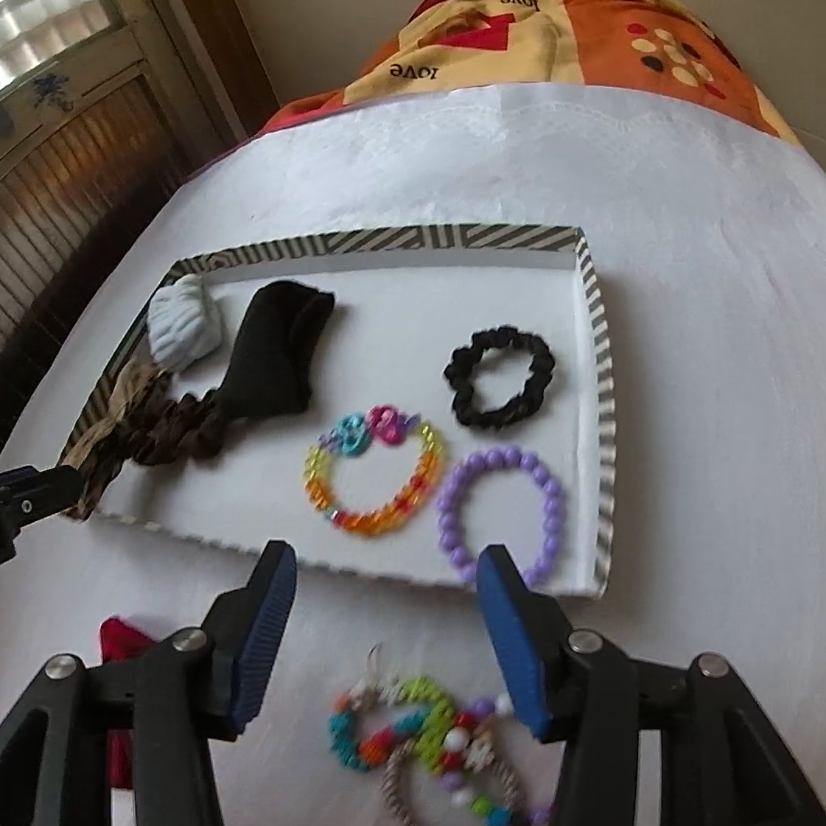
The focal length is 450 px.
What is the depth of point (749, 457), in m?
0.186
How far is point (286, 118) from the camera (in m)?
0.420
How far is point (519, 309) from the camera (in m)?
0.269
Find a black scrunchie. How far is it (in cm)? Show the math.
Pixel: (502, 337)
Edges: (453, 389), (555, 364)
Span in the image = sqrt((555 - 453)^2 + (389 - 364)^2) = 105 px
True span: about 5.7 cm
Distance = focal length * true span / span in the image = 450 * 5.7 / 105 = 24.4 cm
